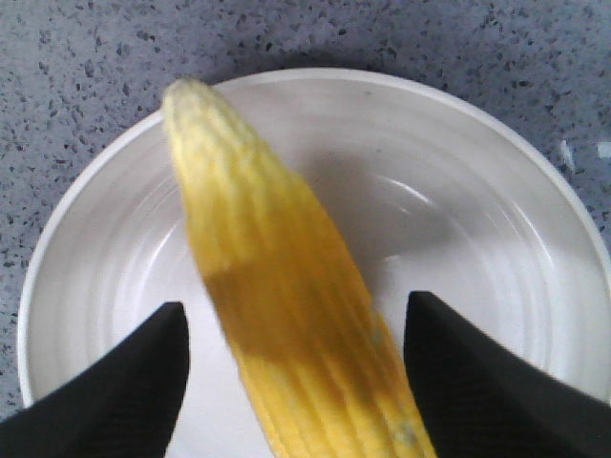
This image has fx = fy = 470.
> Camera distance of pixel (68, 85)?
About 16.8 cm
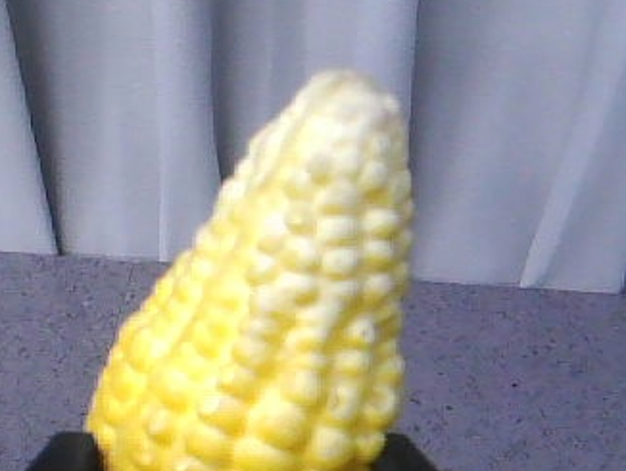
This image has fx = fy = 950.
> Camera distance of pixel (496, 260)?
About 69.0 cm
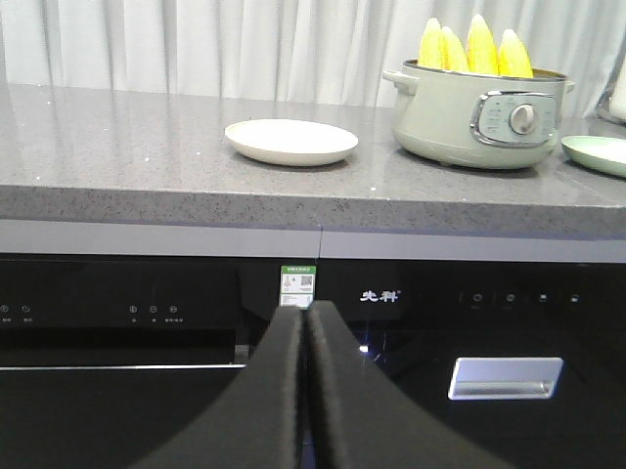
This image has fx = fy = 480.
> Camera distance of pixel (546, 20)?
About 115.0 cm
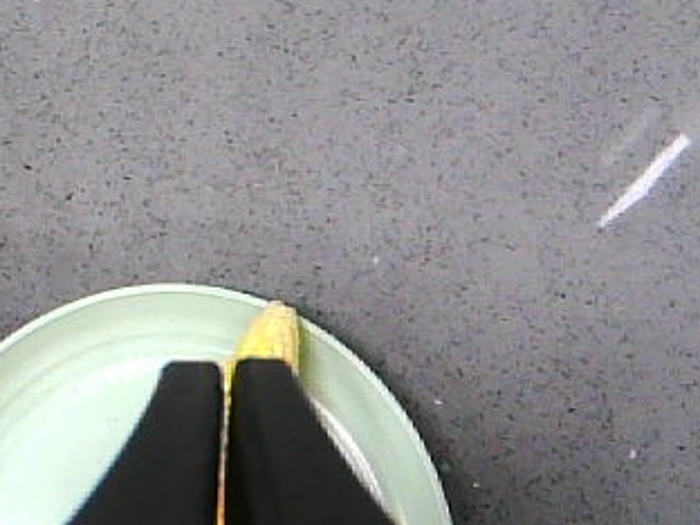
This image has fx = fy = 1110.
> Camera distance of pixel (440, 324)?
About 45.9 cm
